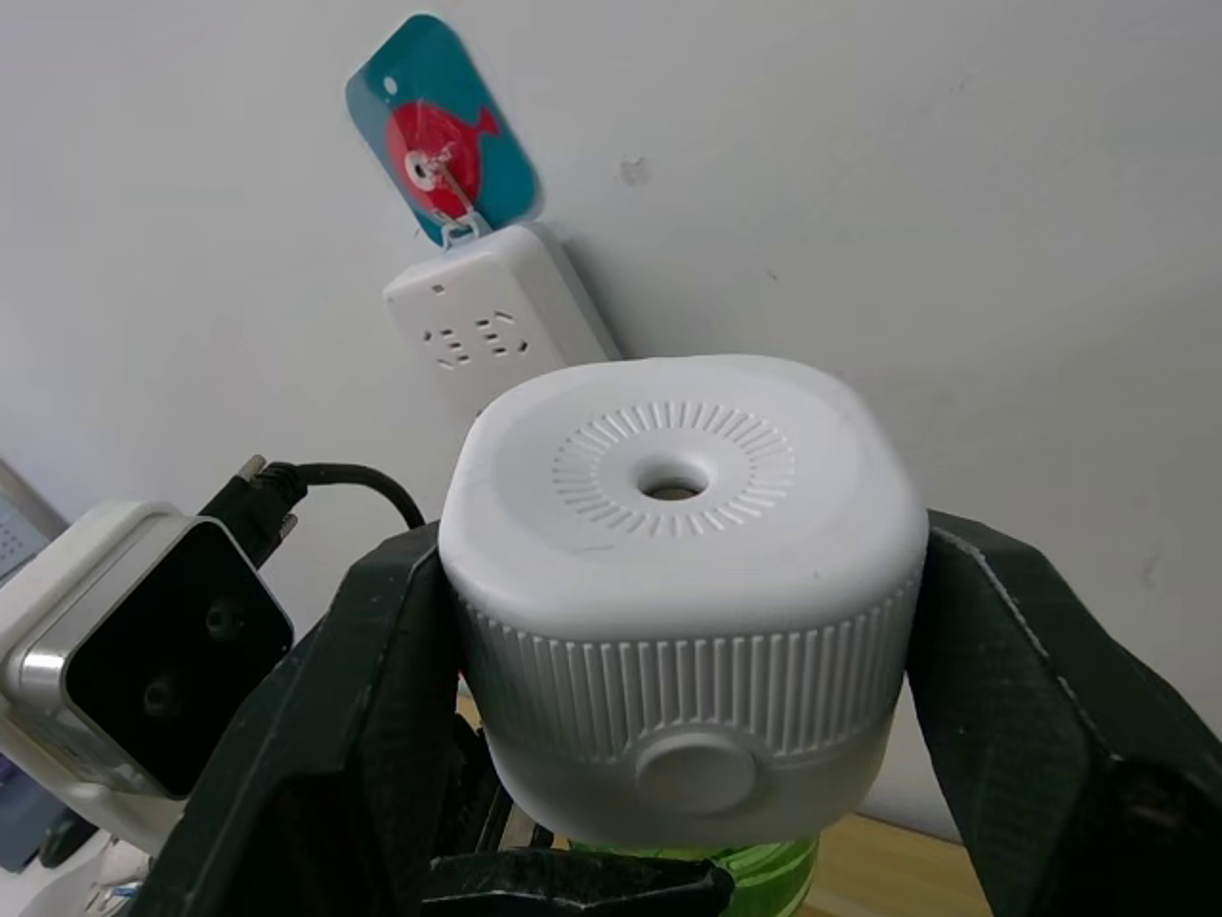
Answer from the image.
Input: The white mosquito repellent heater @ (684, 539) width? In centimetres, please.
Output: Just about 4.7 centimetres.
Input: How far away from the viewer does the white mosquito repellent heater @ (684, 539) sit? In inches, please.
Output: 3.1 inches from the camera.
